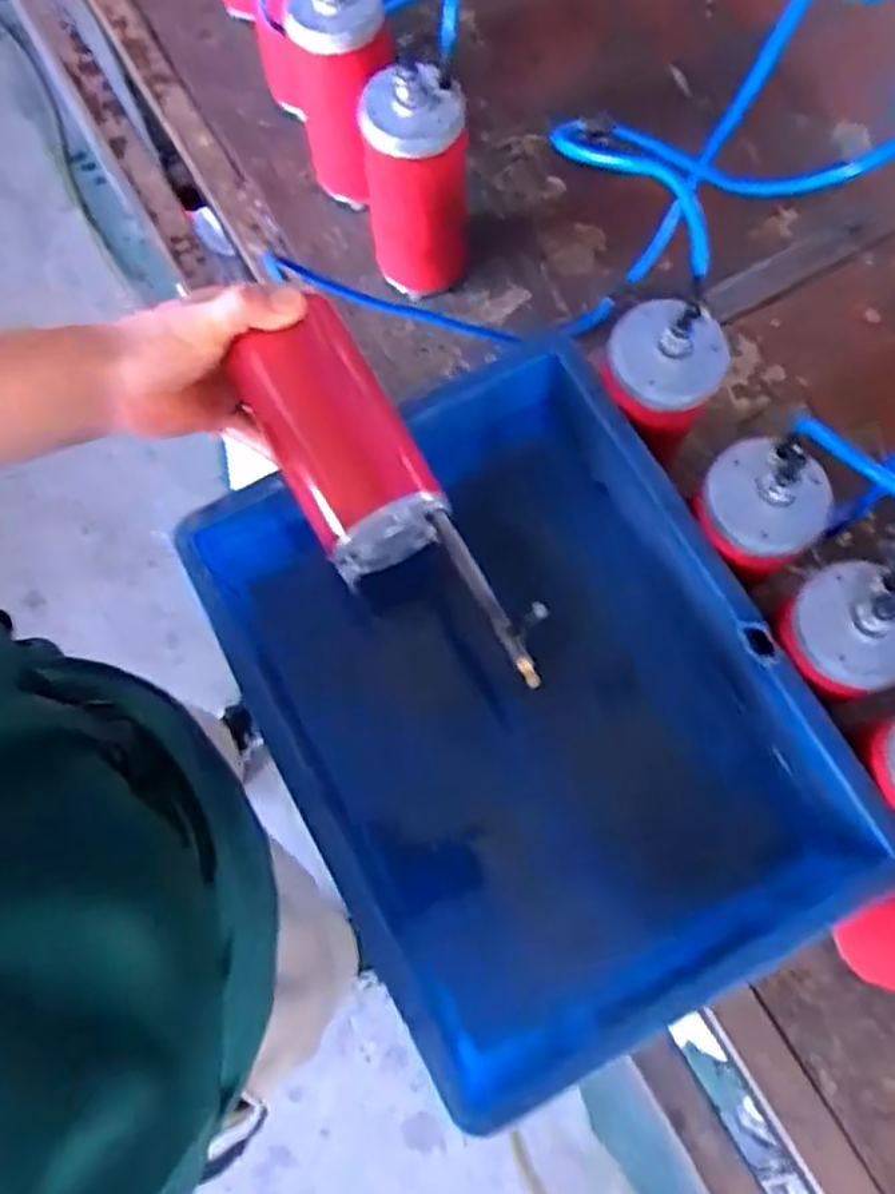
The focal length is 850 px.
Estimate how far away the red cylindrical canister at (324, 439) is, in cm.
50.4
